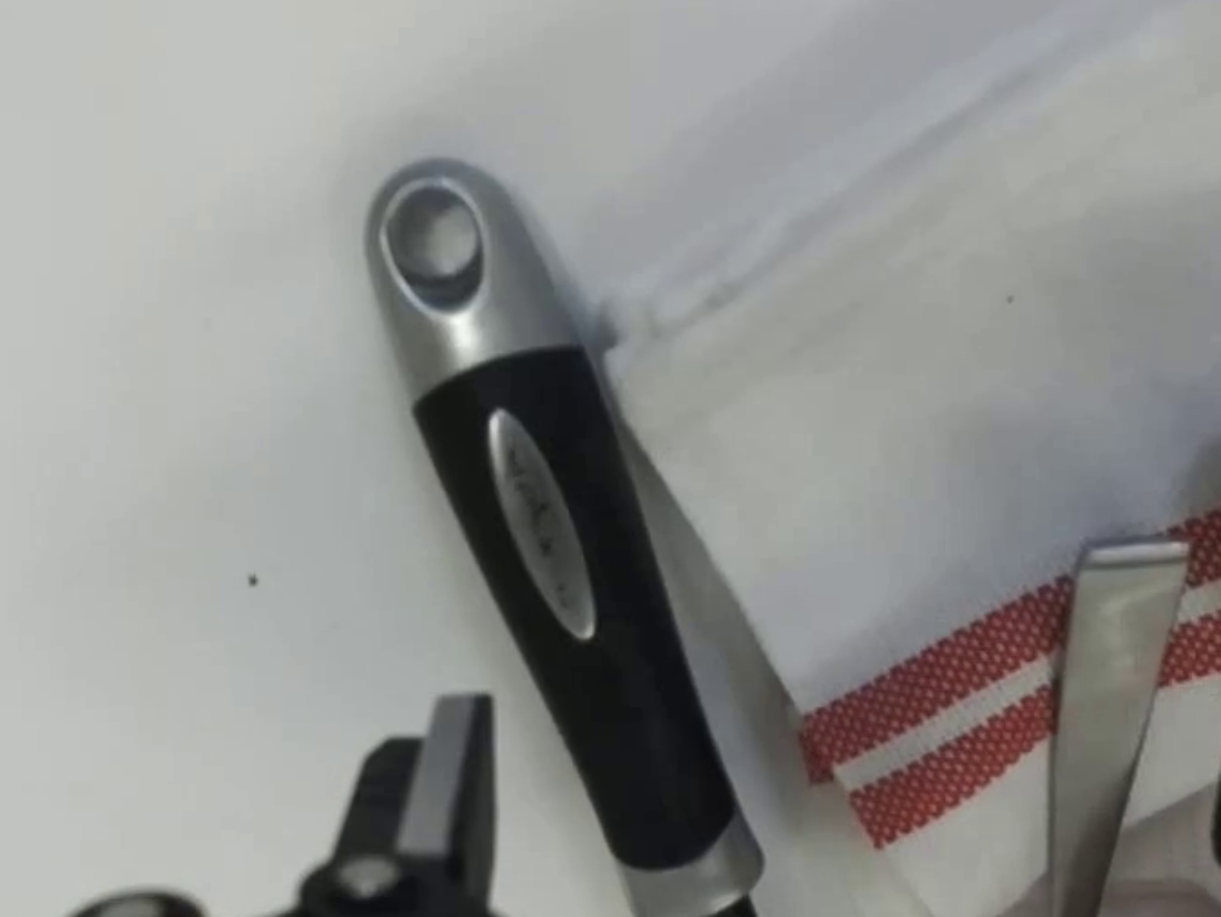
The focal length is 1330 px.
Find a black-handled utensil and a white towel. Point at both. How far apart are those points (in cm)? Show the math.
Black-handled utensil: at (517, 423), depth ≈ 20.2 cm
White towel: at (935, 359), depth ≈ 19.6 cm
Offset in the image plane ≈ 6.3 cm
Depth offset = 20.2 - 19.6 = 0.6 cm
Distance = √(offset in the image plane² + depth offset²) = √(6.3² + 0.6²) = 6.3 cm
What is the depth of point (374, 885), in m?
0.111
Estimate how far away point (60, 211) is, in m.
0.215
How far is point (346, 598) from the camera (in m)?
0.237
